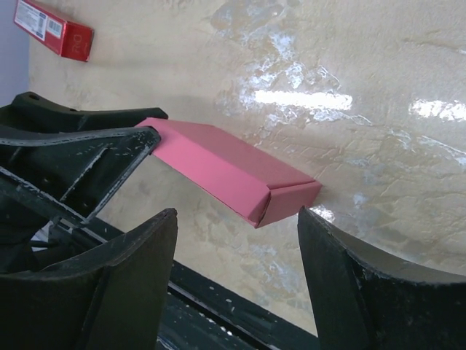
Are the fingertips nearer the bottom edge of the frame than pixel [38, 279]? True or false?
False.
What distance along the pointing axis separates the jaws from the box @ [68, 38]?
The approach-axis offset between the TCP and the box @ [68, 38] is 12.8 inches.
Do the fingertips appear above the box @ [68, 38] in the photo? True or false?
False.
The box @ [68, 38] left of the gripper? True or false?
True.
